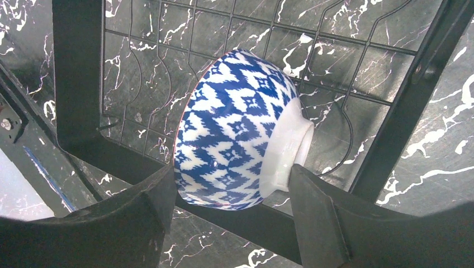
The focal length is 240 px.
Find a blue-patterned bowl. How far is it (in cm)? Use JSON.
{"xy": [244, 134], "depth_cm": 11.7}
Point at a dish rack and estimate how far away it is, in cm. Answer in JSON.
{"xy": [99, 140], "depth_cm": 27.9}
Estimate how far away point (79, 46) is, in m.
0.23
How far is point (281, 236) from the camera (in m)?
0.20
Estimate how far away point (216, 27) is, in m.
0.23
